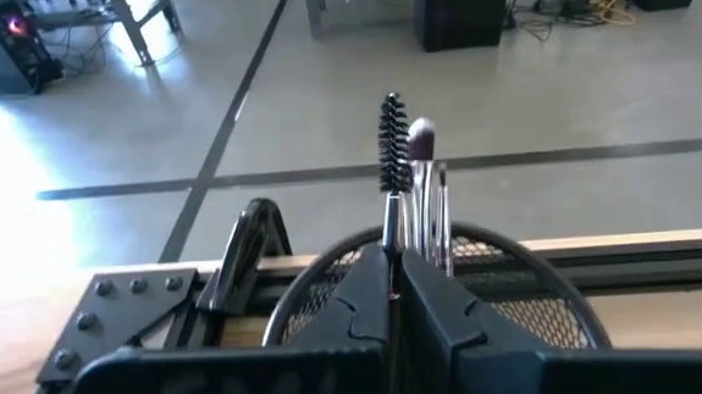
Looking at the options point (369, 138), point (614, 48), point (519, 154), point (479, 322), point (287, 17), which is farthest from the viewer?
point (287, 17)

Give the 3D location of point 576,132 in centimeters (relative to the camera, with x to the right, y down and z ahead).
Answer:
(93.4, -26.8, 160.3)

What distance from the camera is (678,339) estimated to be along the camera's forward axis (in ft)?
0.61

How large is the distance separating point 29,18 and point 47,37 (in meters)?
0.35

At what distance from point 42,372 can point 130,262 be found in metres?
1.35

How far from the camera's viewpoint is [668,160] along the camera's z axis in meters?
1.43

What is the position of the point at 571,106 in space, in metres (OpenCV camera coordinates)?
(0.988, -0.404, 1.734)

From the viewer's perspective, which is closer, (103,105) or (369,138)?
(369,138)

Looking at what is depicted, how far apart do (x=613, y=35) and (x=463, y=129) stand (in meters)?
1.27

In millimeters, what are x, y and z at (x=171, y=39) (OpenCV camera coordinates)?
(-1307, -1147, 2894)

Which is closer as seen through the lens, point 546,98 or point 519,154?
point 519,154

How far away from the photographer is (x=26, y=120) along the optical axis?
2.23 metres

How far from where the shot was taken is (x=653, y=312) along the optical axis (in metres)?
0.20

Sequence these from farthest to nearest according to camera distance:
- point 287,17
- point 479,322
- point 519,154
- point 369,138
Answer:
point 287,17 → point 369,138 → point 519,154 → point 479,322

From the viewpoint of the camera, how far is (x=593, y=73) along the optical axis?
6.288ft

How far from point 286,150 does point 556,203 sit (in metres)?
1.09

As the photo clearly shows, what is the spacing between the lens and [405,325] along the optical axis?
9.0 cm

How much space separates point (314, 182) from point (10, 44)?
6.765ft

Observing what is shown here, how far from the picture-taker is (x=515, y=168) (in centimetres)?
148.7

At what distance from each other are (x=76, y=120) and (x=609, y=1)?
320.0 centimetres

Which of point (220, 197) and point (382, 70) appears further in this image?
point (382, 70)

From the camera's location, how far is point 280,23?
2888 millimetres

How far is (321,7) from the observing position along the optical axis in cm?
266.4
